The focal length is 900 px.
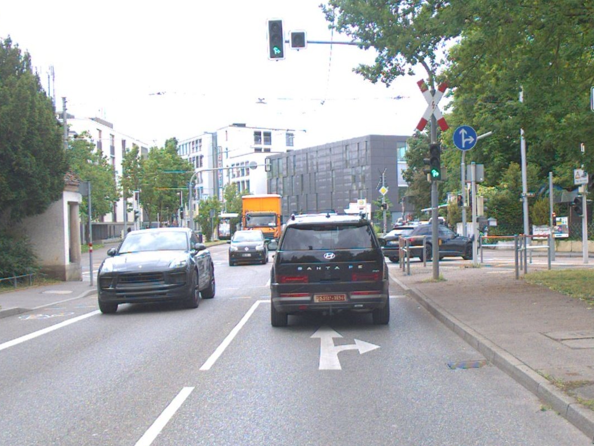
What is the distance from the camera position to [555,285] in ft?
56.6

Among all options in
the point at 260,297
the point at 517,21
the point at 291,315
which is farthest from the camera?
the point at 260,297

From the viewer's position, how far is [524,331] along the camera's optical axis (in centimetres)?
1157

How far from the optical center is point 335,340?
40.8ft

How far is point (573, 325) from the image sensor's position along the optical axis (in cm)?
1178

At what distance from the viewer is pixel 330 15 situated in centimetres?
1728

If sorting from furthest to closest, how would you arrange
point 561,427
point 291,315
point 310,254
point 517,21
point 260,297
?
point 260,297 > point 517,21 > point 291,315 > point 310,254 > point 561,427

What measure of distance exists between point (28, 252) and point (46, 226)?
2.44 m

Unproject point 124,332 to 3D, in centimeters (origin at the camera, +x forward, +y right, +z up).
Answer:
(1422, -270, -163)

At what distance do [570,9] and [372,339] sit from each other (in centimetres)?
692

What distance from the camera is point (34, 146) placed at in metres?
26.9

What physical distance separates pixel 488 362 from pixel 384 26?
41.1ft

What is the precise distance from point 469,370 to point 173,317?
25.3ft

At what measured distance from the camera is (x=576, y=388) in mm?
7703

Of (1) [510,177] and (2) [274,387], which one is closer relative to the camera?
(2) [274,387]

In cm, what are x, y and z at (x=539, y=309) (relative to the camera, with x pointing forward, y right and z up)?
(1367, 375, -127)

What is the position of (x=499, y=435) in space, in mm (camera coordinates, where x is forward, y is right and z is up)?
(6628, 1513, -1513)

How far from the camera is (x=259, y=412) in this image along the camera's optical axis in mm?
7710

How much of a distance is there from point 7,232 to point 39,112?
376 centimetres

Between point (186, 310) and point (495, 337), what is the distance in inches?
317

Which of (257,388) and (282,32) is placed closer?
(257,388)

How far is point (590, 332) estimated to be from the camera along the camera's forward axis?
36.3 ft

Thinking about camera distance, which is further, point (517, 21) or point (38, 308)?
point (38, 308)
